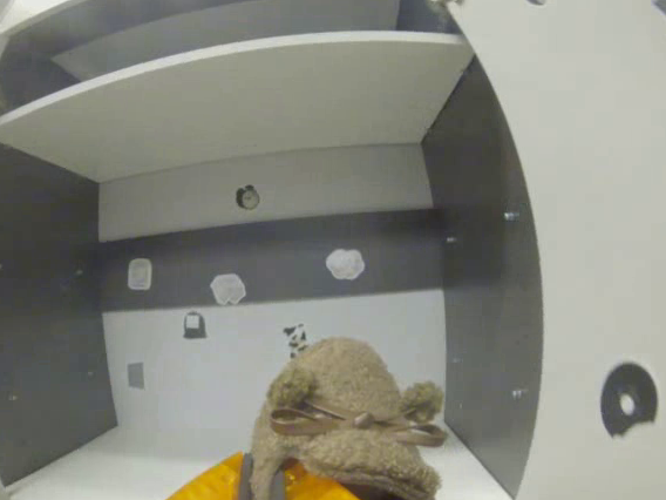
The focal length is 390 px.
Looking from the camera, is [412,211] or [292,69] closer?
[292,69]

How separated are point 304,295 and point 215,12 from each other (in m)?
0.447

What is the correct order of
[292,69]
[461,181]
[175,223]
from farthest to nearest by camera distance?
1. [175,223]
2. [461,181]
3. [292,69]

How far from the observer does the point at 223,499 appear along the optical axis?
8.9 cm

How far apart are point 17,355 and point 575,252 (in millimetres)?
500

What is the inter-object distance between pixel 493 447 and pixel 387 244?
0.317 metres

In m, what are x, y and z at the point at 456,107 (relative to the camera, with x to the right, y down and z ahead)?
(0.139, -0.175, 0.365)

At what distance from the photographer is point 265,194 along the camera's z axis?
515 millimetres

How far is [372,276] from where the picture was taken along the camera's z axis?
502 millimetres

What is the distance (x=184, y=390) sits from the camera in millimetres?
472

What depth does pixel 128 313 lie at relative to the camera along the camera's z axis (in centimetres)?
47.3

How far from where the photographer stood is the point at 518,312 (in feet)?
0.929

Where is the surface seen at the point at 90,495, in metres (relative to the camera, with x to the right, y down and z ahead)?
(-0.235, 0.282, 0.242)

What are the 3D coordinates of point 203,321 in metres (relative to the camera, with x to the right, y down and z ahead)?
(-0.178, 0.111, 0.487)

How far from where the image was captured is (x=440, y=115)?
422 mm

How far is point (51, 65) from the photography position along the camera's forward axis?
0.345m

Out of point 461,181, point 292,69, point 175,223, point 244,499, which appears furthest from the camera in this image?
point 175,223

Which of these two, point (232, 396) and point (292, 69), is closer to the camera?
point (292, 69)

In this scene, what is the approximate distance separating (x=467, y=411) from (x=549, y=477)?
22.9 centimetres

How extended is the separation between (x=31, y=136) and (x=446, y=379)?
2.079 ft

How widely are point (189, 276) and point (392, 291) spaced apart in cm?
28.0

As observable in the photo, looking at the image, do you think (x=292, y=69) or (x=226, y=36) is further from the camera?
(x=226, y=36)

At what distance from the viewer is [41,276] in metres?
0.349
